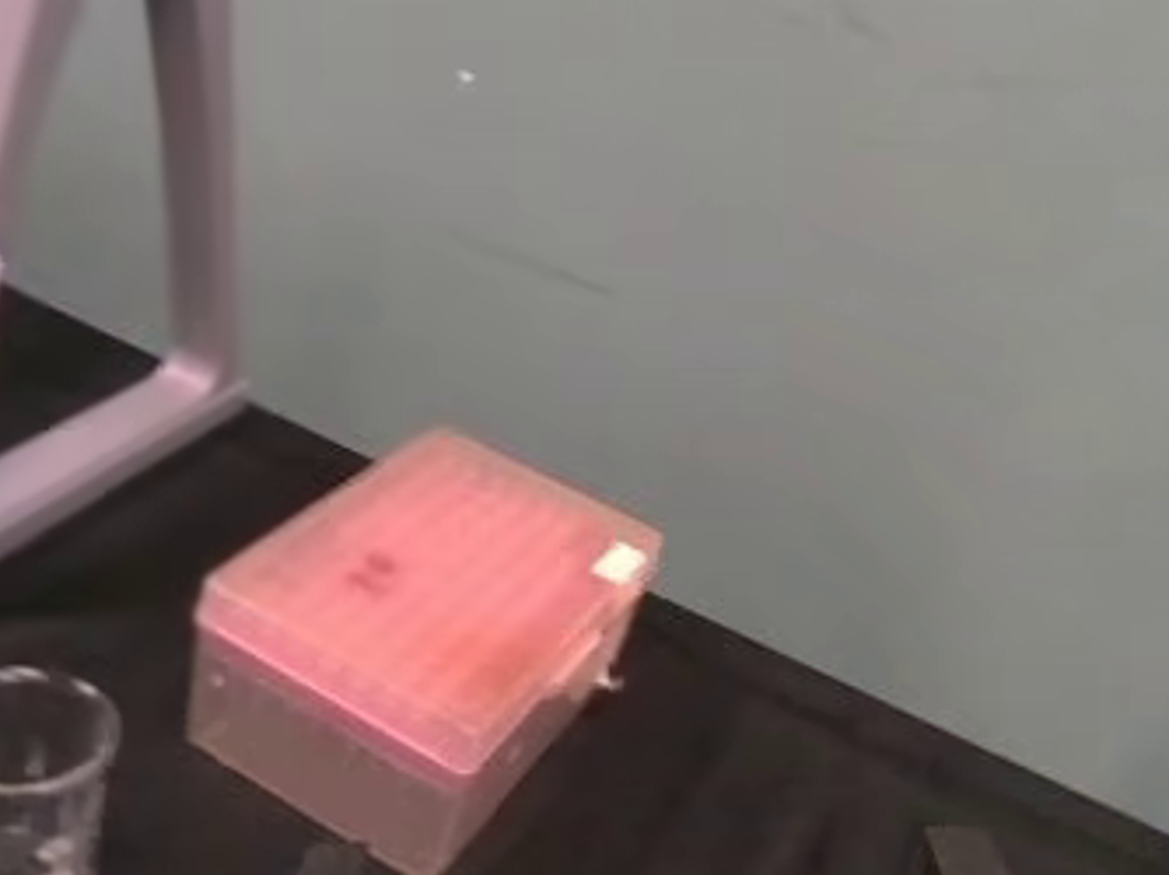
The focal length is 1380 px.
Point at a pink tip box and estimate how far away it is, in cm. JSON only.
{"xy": [393, 652], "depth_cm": 33.8}
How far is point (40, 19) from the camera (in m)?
0.333
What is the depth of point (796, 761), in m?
0.418
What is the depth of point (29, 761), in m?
0.314
